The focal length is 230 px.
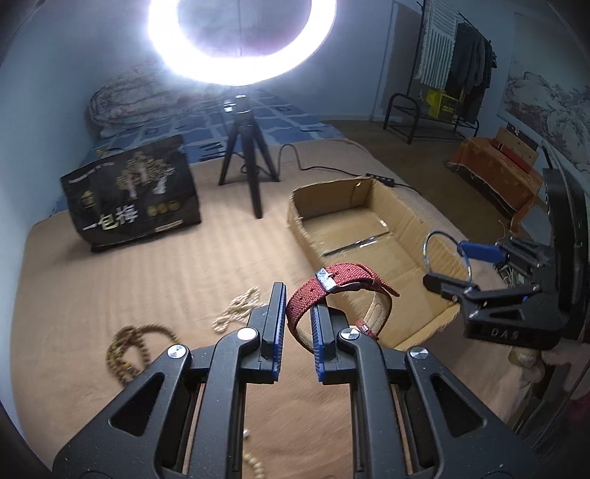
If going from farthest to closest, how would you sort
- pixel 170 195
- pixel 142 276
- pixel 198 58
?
pixel 170 195, pixel 142 276, pixel 198 58

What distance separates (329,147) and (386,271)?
0.424 meters

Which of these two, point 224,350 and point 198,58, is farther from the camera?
point 198,58

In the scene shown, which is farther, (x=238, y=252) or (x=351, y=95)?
(x=351, y=95)

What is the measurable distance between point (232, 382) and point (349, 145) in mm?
688

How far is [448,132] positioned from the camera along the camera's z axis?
222.8 cm

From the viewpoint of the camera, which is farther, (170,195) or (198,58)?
(170,195)

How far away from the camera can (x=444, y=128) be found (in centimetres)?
225.0

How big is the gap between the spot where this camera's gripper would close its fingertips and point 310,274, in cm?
18.0

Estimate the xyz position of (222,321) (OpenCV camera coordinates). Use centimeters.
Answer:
(-8.8, 10.8, 25.0)

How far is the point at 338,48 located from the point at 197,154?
1596 mm

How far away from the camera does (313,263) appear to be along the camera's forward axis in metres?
0.295

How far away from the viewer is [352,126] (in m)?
1.774

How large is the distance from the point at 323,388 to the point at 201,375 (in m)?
0.196

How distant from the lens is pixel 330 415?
179 millimetres

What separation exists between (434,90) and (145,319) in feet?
8.015

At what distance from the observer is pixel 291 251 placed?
337 millimetres

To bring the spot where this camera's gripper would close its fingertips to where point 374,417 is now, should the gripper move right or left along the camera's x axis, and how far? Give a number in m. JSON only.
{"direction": "right", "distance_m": 0.019}

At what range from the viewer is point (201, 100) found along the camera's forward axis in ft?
2.895

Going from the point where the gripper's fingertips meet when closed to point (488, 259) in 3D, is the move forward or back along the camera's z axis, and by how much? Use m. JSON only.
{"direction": "forward", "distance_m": 0.039}

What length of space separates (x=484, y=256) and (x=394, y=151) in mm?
1550

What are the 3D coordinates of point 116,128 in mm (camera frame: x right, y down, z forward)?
(-821, -475, 719)

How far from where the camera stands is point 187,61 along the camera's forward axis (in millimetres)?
215

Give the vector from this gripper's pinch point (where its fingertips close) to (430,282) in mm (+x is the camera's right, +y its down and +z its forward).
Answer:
(114, 8, 34)

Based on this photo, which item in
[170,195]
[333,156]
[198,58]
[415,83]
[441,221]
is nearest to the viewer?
[198,58]

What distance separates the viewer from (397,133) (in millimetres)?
1800

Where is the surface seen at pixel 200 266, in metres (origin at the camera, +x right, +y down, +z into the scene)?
(-0.136, 0.049, 0.305)
